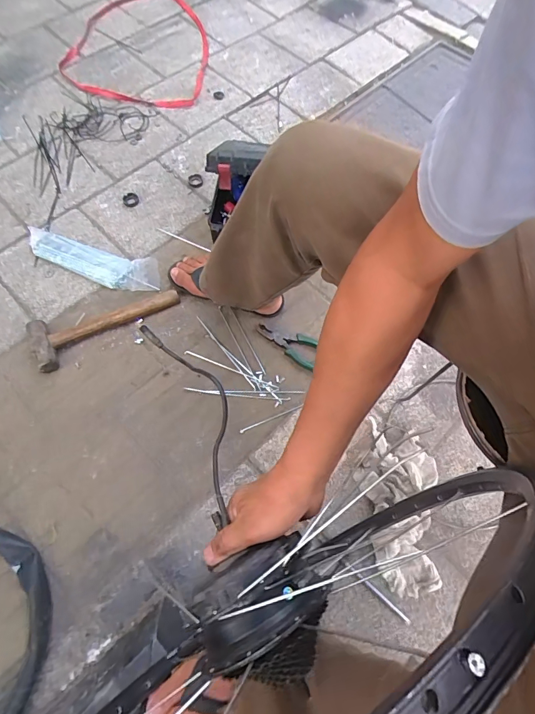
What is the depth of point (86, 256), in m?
0.88
